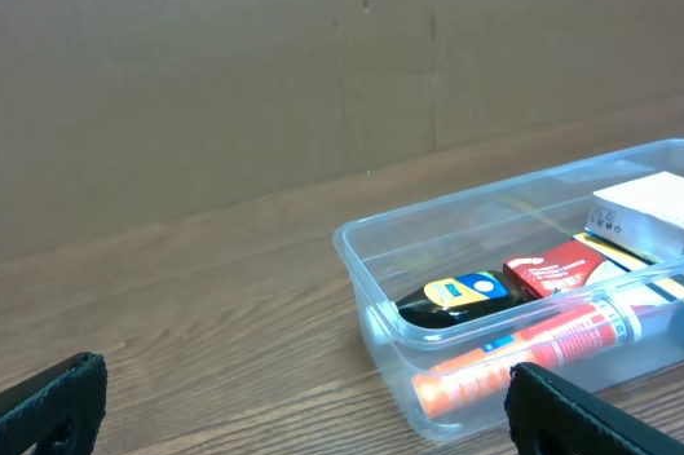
Operator: What is the forward (approach-axis) distance from the jaw tips to the container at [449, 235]?
Robot: 22.5 centimeters or so.
Operator: How far is the container laterally from where the fingertips are?
Robot: Looks like 11.4 centimeters right.
